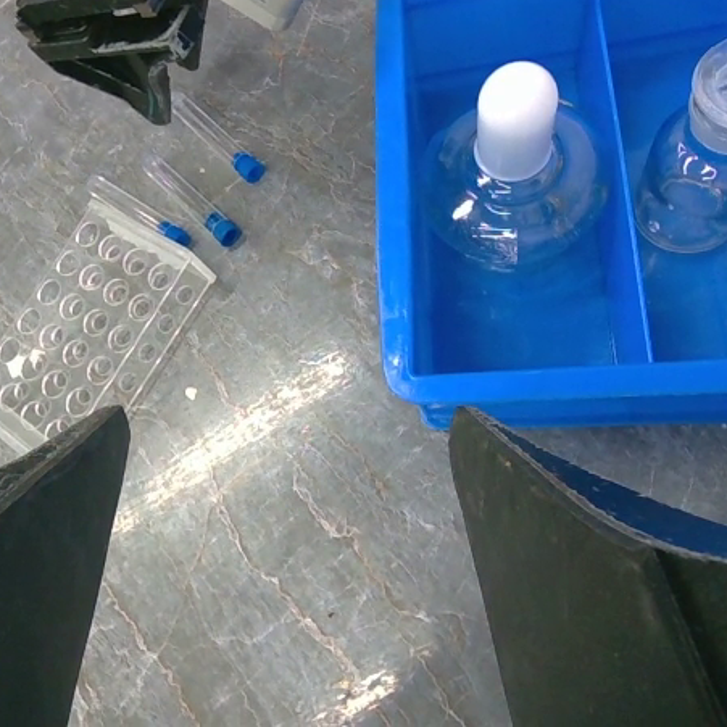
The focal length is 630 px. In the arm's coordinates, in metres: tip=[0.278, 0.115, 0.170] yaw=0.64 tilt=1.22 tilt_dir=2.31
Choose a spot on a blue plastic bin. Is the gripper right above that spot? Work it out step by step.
Blue plastic bin: pixel (664, 336)
Where the gripper would land: (377, 498)
Error right in the picture ≈ 0.133 m
Error up in the picture ≈ 0.064 m
Picture right, in the arm's axes = (cos(yaw), sin(yaw)) = (cos(0.64), sin(0.64)) = (0.802, 0.597)
Picture up, in the arm's axes = (-sin(yaw), cos(yaw)) = (-0.597, 0.802)
Move = error right × picture right + error up × picture up = 0.133 × (0.802, 0.597) + 0.064 × (-0.597, 0.802) = (0.068, 0.131) m
Goal = tip + move = (0.278, 0.115) + (0.068, 0.131) = (0.346, 0.246) m
Length of the move = √(0.068² + 0.131²) = 0.148 m
Lined up (within 0.02 m)? 0.148 ≥ 0.02, so no
